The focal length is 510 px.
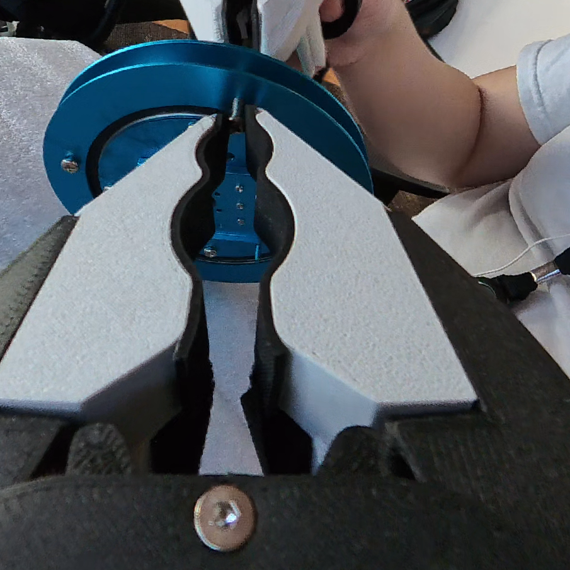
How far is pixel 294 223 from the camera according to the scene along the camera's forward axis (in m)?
0.094

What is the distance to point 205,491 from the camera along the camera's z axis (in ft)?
0.192

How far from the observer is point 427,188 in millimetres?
454

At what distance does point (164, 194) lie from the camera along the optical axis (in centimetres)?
9.7

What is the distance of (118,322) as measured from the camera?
7.6cm

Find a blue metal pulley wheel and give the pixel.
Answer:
[152,81]

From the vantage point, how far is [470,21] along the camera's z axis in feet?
9.379

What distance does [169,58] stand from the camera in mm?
132
